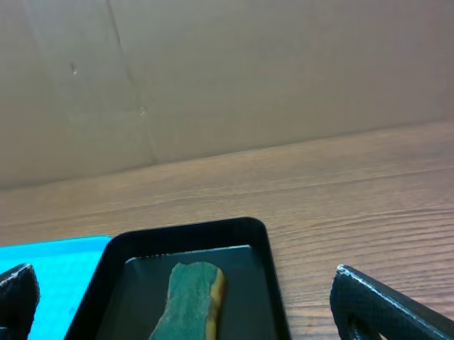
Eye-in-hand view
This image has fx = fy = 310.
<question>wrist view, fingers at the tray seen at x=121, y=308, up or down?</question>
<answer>down</answer>
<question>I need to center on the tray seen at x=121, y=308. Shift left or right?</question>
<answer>left</answer>
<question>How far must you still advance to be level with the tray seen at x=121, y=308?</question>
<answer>about 16.0 cm</answer>
